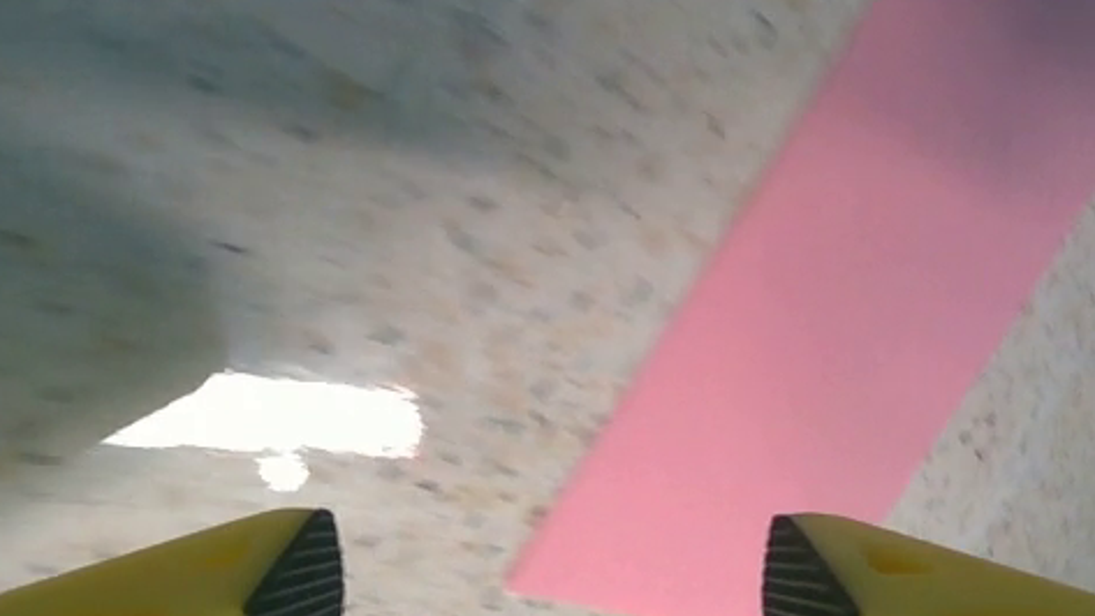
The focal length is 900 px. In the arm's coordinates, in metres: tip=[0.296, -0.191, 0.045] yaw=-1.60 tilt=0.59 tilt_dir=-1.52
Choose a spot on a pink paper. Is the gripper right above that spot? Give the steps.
Pink paper: at (1035, 10)
Going straight down, the gripper lands at: (405, 388)
Error right in the image: about 0.128 m
Error up in the image: about 0.037 m
Image right, in the arm's axes = (cos(yaw), sin(yaw)) = (cos(-1.60), sin(-1.60)) = (-0.029, -1.000)
Image up, in the arm's axes = (-sin(yaw), cos(yaw)) = (1.000, -0.029)
Move = error right * image right + error up * image up = 0.128 * (-0.029, -1.000) + 0.037 * (1.000, -0.029) = (0.033, -0.129) m
New position = tip + move = (0.296, -0.191) + (0.033, -0.129) = (0.329, -0.320) m
Distance to move = sqrt(0.033^2 + (-0.129)^2) = 0.133 m
Lined up (within 0.02 m)? 0.133 >= 0.02, so no
